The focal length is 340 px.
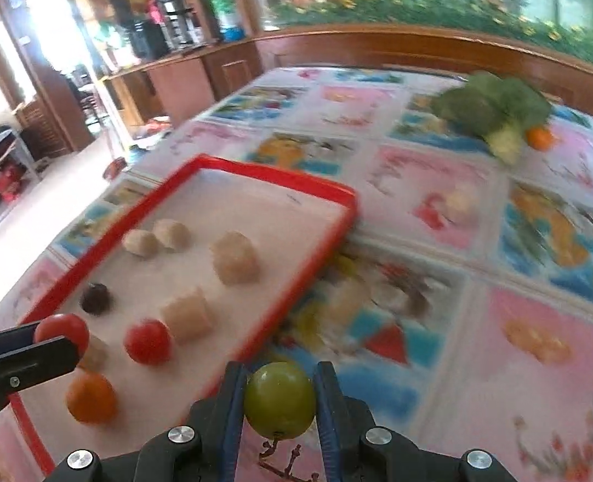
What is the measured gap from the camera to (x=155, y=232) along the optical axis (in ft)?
0.924

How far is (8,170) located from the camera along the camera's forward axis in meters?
2.826

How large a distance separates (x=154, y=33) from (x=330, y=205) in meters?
1.684

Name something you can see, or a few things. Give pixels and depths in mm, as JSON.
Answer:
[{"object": "green grape", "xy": [279, 399], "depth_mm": 98}, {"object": "patterned tablecloth", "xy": [552, 335], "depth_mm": 167}, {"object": "tray", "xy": [317, 258], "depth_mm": 214}, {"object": "small orange", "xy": [540, 137], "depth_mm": 297}, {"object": "leafy green vegetable", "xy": [492, 107], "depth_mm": 286}]

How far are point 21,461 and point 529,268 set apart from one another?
42.3 centimetres

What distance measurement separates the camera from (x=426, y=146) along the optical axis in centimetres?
34.0

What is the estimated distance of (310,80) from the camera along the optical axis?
0.528 meters

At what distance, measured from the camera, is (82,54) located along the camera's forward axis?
5.334 ft

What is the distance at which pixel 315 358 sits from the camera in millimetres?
194

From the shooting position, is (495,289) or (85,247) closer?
(495,289)

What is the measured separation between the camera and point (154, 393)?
0.619 feet

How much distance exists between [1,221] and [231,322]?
12.432ft

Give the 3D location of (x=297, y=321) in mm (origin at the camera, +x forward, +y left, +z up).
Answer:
(215, -1, -52)

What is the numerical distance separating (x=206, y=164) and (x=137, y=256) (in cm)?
12.4

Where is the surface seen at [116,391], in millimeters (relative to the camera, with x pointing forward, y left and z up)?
(193, 125, -102)

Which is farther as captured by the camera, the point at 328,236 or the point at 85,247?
the point at 85,247

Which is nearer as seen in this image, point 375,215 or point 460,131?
point 375,215

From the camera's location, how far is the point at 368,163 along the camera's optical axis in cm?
33.1
